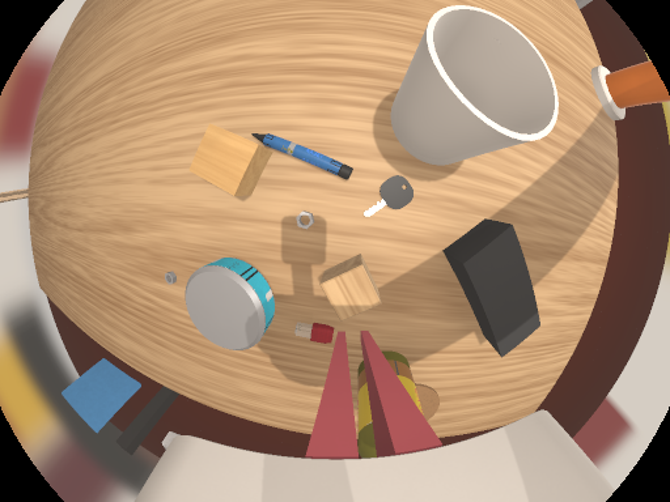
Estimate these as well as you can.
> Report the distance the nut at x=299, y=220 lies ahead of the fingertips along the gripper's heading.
7.0 cm
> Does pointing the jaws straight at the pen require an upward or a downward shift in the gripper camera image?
up
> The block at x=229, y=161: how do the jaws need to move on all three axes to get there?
8.9 cm left, 10.8 cm up and 4.6 cm forward
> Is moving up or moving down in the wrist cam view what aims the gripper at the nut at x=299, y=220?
up
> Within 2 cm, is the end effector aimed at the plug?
no
